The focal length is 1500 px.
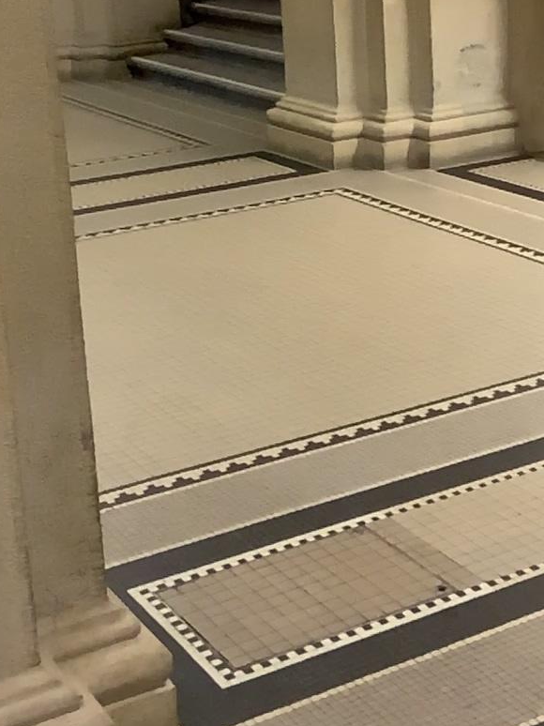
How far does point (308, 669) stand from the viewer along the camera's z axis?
3.04 m

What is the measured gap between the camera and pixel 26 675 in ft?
8.48

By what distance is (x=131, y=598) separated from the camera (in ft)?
11.0

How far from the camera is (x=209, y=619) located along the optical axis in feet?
10.7

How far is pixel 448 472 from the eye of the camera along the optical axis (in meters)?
3.89

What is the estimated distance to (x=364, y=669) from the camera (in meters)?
3.03

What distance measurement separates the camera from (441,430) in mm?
4159
